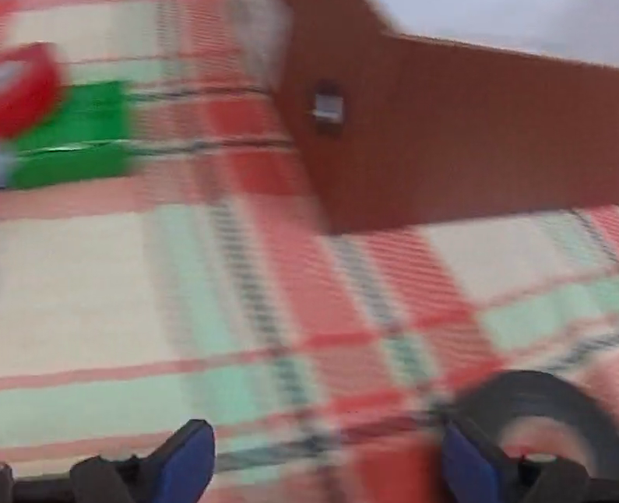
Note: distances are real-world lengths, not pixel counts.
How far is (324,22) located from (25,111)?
0.14 metres

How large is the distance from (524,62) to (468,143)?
4.4 cm

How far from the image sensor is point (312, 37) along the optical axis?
0.803 feet

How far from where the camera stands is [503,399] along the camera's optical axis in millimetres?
198

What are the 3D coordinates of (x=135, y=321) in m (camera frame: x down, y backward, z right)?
(0.025, -0.207, -0.064)

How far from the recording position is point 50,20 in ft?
1.13

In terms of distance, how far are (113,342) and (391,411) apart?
0.10 meters

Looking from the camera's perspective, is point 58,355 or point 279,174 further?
point 279,174

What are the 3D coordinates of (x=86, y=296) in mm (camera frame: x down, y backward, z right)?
(16, -211, -86)

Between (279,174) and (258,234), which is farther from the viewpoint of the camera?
(279,174)

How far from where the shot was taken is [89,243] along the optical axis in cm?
22.9

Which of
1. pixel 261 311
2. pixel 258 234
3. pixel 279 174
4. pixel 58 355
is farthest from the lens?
pixel 279 174

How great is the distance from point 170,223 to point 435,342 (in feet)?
0.40

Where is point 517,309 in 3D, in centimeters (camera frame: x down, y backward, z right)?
(2.5, -24.8, 9.3)

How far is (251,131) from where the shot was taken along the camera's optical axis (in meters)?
0.30

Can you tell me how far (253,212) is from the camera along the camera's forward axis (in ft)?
0.84

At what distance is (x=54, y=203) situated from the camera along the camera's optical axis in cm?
24.0

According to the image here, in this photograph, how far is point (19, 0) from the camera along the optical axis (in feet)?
1.19

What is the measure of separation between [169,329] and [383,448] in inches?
3.48

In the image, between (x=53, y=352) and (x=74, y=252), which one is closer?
(x=53, y=352)

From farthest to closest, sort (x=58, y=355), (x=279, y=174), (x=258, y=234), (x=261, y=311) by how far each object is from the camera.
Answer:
(x=279, y=174) → (x=258, y=234) → (x=261, y=311) → (x=58, y=355)

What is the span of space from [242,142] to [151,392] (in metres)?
0.14

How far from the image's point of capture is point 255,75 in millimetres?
331
